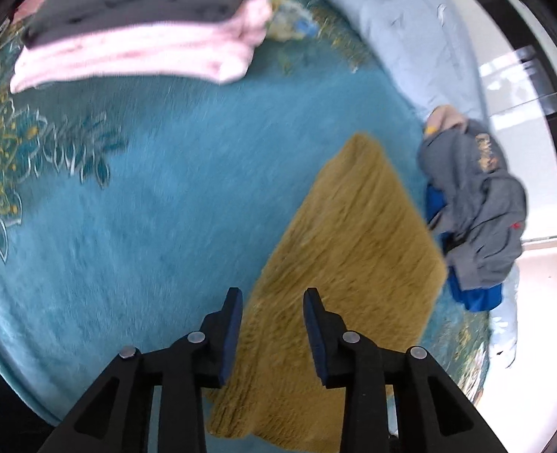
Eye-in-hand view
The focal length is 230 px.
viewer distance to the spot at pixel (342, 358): 7 cm.
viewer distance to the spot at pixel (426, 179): 32 cm.
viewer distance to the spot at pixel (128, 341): 12 cm.
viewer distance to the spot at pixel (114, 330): 12 cm.
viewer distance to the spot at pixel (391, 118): 30 cm.
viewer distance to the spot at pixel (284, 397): 15 cm.
